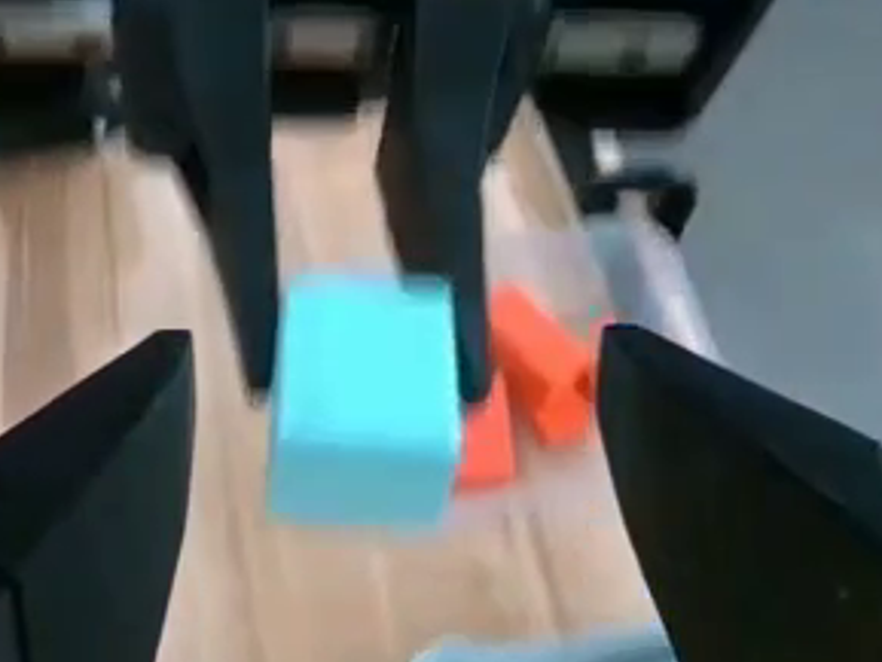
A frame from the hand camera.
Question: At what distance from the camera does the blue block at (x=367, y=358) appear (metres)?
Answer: ~0.16 m

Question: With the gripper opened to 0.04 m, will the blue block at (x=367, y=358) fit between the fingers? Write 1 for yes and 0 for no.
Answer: 1

